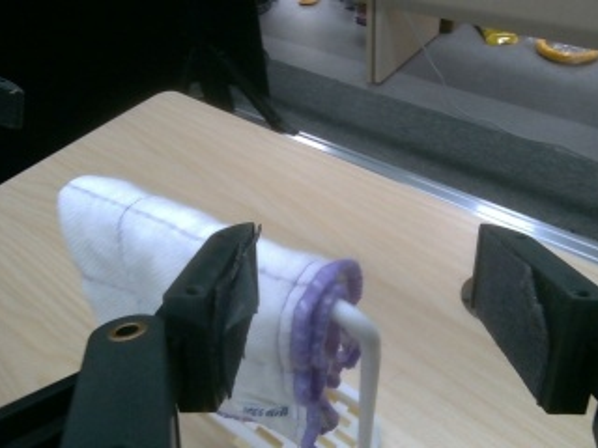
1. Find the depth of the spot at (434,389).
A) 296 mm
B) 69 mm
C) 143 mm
A) 296 mm
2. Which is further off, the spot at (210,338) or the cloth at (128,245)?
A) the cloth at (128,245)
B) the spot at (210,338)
A) the cloth at (128,245)
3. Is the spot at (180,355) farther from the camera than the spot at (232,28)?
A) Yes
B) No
B) No
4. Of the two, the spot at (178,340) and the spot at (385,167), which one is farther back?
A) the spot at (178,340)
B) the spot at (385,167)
B) the spot at (385,167)
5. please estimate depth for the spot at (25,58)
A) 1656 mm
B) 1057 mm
B) 1057 mm
